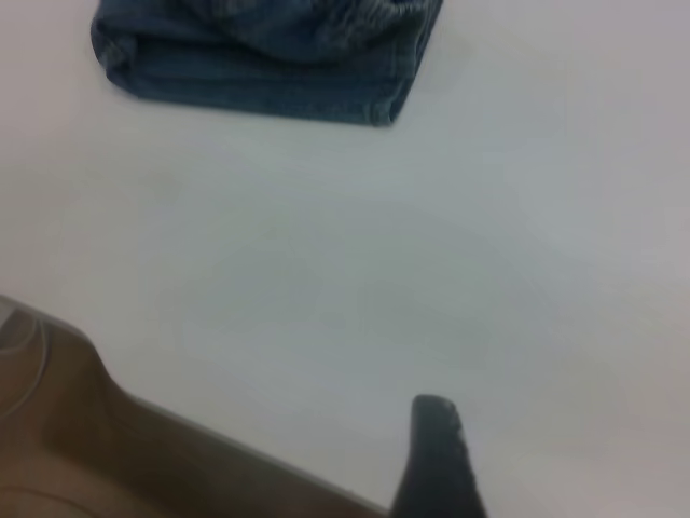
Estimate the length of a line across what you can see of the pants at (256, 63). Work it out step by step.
Actual size: about 26.3 cm
Edges: (99, 63), (421, 63)
Size in pixels = 421 - 99 = 322 px
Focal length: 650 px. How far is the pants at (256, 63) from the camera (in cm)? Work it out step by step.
Distance = focal length * actual size / size in pixels = 650 * 26.3 / 322 = 53.1 cm
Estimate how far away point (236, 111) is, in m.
0.533
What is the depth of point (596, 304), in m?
0.447
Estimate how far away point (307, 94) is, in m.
0.534
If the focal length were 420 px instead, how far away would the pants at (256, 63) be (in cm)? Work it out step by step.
Distance = focal length * actual size / size in pixels = 420 * 26.3 / 322 = 34.3 cm
